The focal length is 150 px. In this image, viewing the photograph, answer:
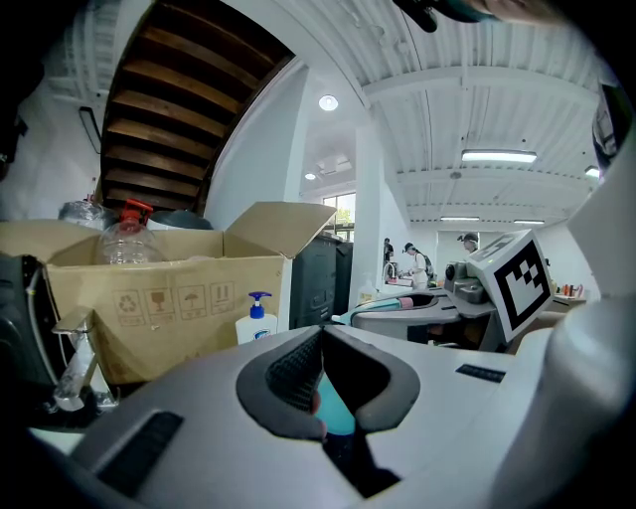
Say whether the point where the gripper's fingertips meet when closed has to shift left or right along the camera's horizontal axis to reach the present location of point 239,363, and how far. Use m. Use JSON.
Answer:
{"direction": "left", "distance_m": 0.043}

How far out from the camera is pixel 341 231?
387.9 cm

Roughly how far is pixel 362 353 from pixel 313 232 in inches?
15.63

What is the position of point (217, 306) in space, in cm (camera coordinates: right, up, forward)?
(-20.7, -10.8, 26.0)

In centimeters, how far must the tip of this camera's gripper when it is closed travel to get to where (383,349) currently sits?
4.9

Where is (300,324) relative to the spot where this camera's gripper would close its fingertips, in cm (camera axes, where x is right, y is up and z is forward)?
(-13.2, -41.4, 81.4)

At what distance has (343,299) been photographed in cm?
138.6

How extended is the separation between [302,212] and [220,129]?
1.396m

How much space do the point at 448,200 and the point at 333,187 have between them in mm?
3112

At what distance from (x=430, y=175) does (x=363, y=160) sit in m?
1.936

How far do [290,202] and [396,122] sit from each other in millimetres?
1991

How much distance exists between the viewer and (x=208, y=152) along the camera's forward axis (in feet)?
3.706

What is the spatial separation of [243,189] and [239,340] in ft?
3.362

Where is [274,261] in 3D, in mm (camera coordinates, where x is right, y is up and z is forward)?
(-109, -21, 356)

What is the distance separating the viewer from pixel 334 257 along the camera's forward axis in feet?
4.041

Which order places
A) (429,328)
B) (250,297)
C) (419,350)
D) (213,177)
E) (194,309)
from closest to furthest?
(419,350), (429,328), (194,309), (250,297), (213,177)

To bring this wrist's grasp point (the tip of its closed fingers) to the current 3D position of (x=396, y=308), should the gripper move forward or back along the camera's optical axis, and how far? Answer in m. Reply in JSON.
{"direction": "forward", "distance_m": 0.032}

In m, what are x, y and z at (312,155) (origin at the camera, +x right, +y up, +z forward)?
(-0.130, 1.834, 2.507)

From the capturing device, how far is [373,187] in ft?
4.127

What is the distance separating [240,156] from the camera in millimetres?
1105

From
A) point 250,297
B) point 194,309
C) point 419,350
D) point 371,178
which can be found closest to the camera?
point 419,350

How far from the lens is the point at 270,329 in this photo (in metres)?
0.297

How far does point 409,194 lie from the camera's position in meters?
3.363

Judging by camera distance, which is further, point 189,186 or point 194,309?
point 189,186

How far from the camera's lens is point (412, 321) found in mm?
107

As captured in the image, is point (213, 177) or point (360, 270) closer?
point (360, 270)

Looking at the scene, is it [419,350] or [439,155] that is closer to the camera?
[419,350]
